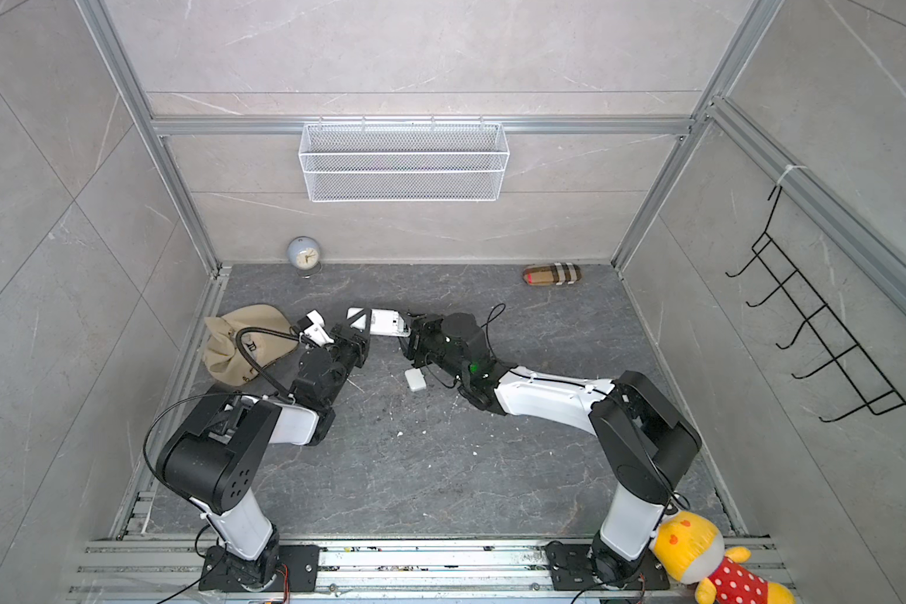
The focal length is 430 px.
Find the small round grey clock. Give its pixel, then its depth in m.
(303, 251), 1.159 m
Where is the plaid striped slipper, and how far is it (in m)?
(560, 274), 1.162 m
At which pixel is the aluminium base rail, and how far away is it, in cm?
(468, 585), 74.1 cm
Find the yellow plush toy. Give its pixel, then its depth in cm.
(691, 546), 70.9 cm
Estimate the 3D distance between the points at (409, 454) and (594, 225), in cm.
79.2
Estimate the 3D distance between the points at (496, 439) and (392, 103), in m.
0.747
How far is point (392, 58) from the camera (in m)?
0.836
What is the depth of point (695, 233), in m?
0.982
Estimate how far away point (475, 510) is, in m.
0.816
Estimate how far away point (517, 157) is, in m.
1.010
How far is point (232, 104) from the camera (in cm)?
90.9
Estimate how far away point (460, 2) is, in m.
0.767
